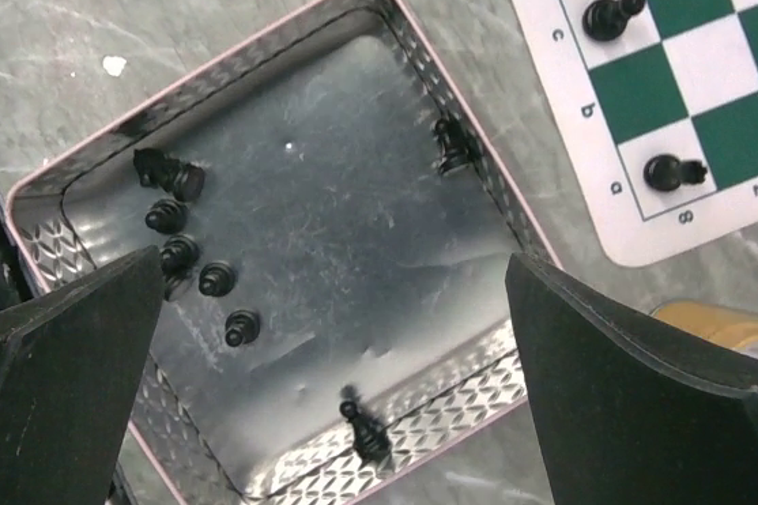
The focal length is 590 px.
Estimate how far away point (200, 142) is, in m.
0.27
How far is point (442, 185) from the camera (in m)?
0.27
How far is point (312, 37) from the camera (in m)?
0.27
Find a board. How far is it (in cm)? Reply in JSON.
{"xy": [753, 79], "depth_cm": 26.9}
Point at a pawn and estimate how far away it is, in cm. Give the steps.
Position in the image: (608, 14)
Endpoints: (582, 24), (637, 14)
Size in the image = sqrt((637 - 582)^2 + (24 - 14)^2) = 56 px
Physical size: about 2.3 cm
Depth = focal length * physical size / size in the image = 590 * 2.3 / 56 = 24.2 cm
